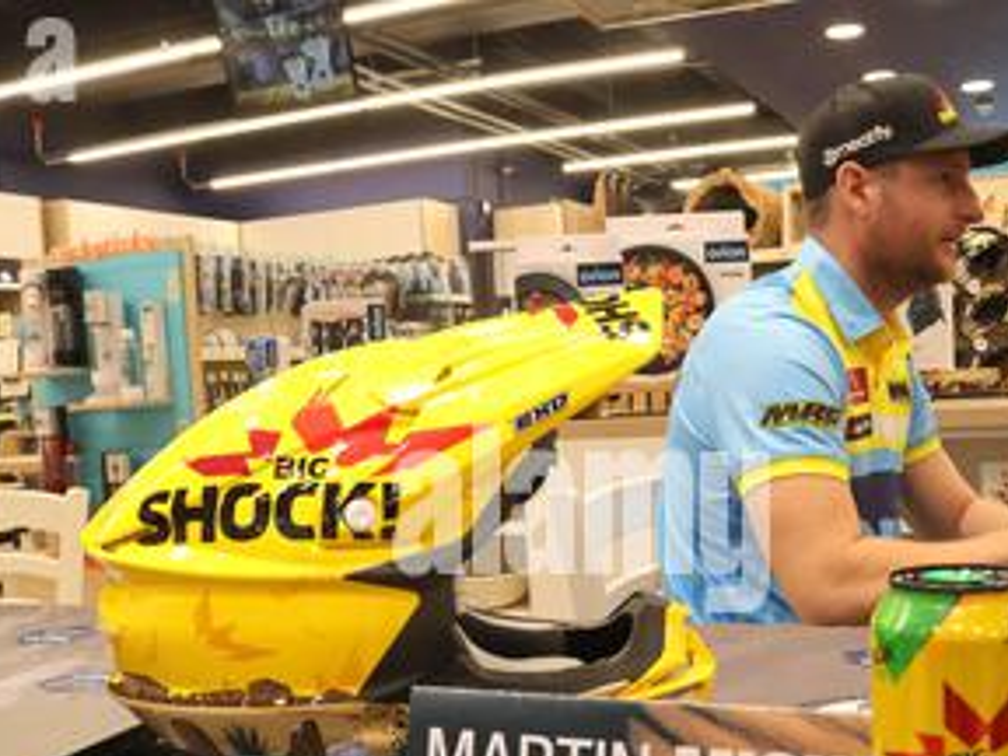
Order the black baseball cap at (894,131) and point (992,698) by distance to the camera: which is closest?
point (992,698)
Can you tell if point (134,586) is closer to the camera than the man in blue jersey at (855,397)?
yes
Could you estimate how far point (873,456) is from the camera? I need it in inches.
83.0in
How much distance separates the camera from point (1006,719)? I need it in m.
1.063m
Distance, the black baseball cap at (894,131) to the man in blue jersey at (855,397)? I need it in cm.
27.5cm
